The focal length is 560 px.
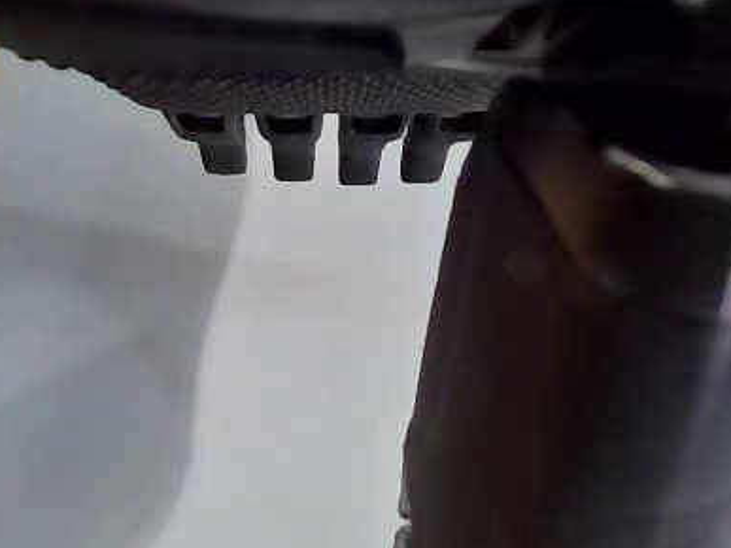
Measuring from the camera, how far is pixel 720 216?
0.039m

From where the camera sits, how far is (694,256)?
0.040 meters

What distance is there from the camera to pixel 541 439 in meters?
0.050

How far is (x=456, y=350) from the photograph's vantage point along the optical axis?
58 millimetres

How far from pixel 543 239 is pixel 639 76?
1.7 centimetres

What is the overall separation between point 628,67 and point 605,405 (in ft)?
0.096

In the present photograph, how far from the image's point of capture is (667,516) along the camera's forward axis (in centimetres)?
4.6

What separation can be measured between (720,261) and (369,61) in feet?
0.117

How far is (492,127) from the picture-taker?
6.2cm

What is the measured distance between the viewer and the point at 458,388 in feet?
0.189

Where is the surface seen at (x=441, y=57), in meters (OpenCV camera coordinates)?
(0.007, -0.021, 0.056)

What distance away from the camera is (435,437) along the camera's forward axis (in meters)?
0.060

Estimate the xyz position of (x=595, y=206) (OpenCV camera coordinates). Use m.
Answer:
(0.017, -0.005, 0.044)

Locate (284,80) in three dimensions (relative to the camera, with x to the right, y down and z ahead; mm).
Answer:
(-9, -22, 63)

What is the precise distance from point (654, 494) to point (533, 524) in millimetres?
11

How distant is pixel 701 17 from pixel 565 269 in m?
0.025

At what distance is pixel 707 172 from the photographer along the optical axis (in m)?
0.042
